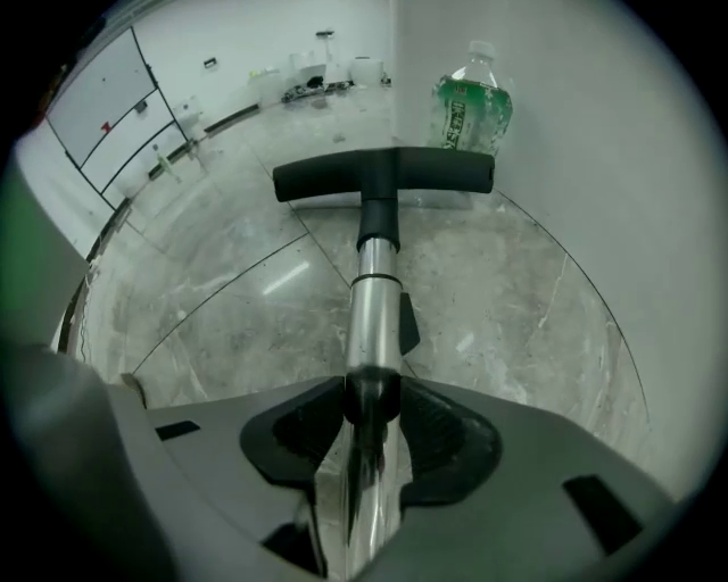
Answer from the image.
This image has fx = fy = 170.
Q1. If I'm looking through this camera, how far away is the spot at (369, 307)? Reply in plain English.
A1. Seen from the camera, the spot at (369, 307) lies at a depth of 4.4 inches.

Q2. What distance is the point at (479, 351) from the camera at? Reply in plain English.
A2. Relative to the camera, the point at (479, 351) sits at a depth of 5.1 inches.

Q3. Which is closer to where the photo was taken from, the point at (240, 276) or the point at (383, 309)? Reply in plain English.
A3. The point at (240, 276) and the point at (383, 309) differ in depth, and the closer of them is the point at (383, 309).

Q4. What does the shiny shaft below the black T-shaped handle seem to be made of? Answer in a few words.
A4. Shiny silver metal

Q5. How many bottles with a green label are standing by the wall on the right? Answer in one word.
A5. One

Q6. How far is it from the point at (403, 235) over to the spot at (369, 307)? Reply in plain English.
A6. As the crow flies, the point at (403, 235) to the spot at (369, 307) is 4.3 inches.

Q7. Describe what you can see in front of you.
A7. A black T-shaped handle on a shiny silver shaft rises in front of me, between grey and black parts at the bottom of the view. Beyond it is a glossy grey marble-look floor, with a clear, green-labelled bottle near a pale wall on the right. Pale panels with dark edges are on the left, and assorted small items sit along the far wall.

